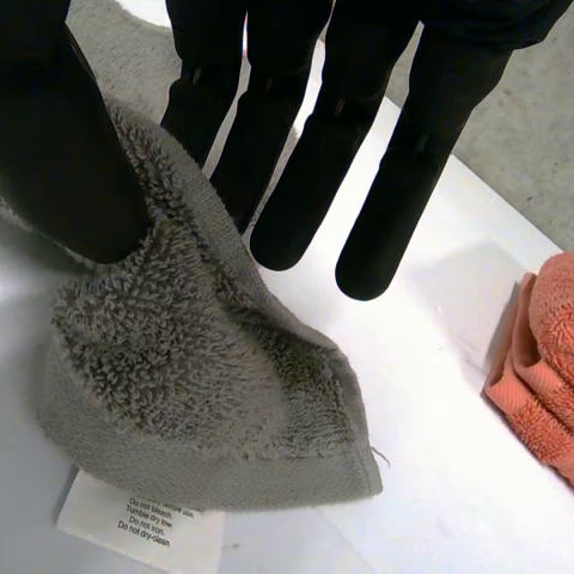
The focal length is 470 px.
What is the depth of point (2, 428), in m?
0.13
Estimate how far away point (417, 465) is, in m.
0.19
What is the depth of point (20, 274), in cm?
16.0
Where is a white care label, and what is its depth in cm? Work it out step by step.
Position in the image: (140, 518)
Edge pixels: (63, 502), (220, 550)
Size in pixels = √((220 − 63)² + (550 − 502)²) = 164 px
True size ≈ 4.7 cm
Depth = focal length × true size / size in pixels = 470 × 4.7 / 164 = 13.5 cm
